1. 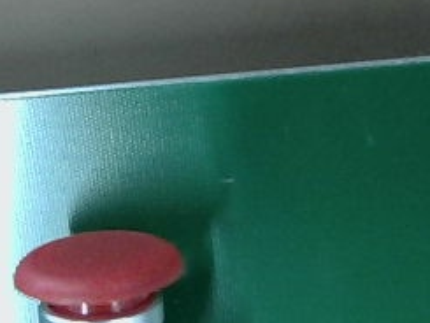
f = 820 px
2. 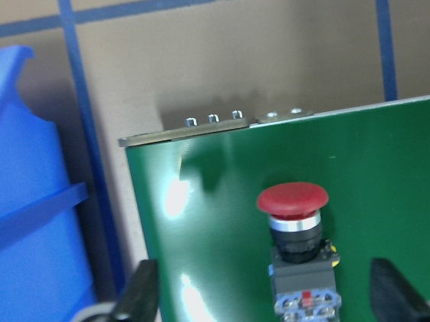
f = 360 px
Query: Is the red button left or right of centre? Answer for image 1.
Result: left
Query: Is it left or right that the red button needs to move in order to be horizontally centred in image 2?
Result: left
